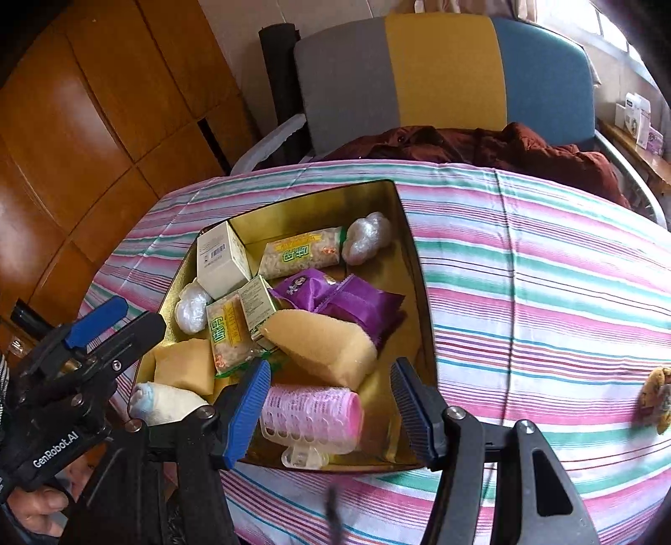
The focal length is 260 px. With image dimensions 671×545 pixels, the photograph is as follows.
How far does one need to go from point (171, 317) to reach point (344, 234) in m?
0.231

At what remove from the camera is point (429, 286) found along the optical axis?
23.3 cm

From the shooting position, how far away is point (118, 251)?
59.5cm

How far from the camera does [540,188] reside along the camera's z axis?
0.274 meters

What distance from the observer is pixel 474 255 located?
0.240 m

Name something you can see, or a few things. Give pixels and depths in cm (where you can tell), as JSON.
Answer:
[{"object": "striped pink-green-white tablecloth", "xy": [545, 294], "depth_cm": 19.2}, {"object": "purple foil pouch", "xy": [352, 300], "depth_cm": 20.8}, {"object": "cream cardboard box", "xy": [220, 262], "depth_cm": 26.5}, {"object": "pink plastic hair roller", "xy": [313, 415], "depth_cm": 15.1}, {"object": "rolled white sock", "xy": [166, 405], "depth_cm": 16.2}, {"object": "gold metal tin", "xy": [409, 268]}]

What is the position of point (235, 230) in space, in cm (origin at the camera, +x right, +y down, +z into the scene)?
(-13.2, -8.8, 33.8)

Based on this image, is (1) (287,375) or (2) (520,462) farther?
(1) (287,375)

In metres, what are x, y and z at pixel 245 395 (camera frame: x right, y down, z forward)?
(-0.032, 0.038, 0.089)

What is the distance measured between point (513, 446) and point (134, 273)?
0.641 meters

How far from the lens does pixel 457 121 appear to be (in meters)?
0.634

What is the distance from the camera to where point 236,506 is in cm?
15.5

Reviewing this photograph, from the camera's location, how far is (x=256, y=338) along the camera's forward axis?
210mm

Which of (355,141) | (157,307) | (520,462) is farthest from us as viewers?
(355,141)

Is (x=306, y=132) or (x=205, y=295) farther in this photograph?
(x=306, y=132)

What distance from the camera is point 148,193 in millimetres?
788

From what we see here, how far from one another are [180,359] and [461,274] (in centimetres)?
29.0

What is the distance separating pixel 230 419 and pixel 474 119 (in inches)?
37.34
